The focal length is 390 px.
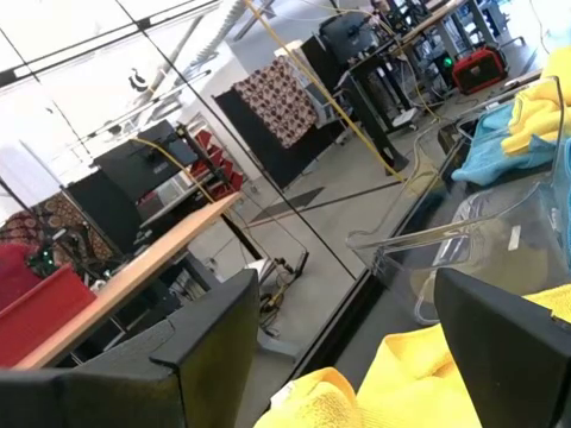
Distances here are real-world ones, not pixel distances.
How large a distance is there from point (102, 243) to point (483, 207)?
86.31 inches

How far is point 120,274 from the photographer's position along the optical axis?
1819 mm

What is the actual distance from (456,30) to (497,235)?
13.412 ft

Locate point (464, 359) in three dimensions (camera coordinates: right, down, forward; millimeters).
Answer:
(45, 37, 92)

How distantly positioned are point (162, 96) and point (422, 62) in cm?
268.9

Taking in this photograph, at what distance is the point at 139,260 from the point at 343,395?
5.645ft

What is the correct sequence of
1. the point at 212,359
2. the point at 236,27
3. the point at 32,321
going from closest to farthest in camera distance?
1. the point at 212,359
2. the point at 32,321
3. the point at 236,27

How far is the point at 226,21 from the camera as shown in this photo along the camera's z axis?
14.145ft

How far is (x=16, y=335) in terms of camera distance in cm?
134.2

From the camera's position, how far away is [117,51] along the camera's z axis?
394.3cm

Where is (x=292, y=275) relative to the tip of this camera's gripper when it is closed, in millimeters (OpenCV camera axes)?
(37, 456, 2887)

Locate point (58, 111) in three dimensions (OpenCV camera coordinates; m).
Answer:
(-2.013, -0.919, 3.627)

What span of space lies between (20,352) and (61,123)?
2.84 meters

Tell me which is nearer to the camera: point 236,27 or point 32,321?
point 32,321

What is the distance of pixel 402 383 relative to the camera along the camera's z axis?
27.5 centimetres

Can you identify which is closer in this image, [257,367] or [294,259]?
[257,367]

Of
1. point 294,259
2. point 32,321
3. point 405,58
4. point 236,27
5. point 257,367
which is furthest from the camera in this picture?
point 236,27

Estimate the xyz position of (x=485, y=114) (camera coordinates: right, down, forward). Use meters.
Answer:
(0.338, -0.168, 0.618)

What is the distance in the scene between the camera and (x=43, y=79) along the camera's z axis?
3581mm

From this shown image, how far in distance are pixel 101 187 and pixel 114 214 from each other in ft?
0.56

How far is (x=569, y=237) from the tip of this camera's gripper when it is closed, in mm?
236

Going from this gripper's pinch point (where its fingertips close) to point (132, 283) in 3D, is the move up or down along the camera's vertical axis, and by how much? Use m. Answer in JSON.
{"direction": "down", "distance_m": 0.237}

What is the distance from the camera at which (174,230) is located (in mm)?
2088

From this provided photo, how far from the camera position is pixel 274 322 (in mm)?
2585

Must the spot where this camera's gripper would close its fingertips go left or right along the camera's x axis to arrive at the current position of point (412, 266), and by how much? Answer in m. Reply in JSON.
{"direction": "right", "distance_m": 0.085}

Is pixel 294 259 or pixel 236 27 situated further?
pixel 236 27

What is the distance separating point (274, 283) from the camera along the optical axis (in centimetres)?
294.5
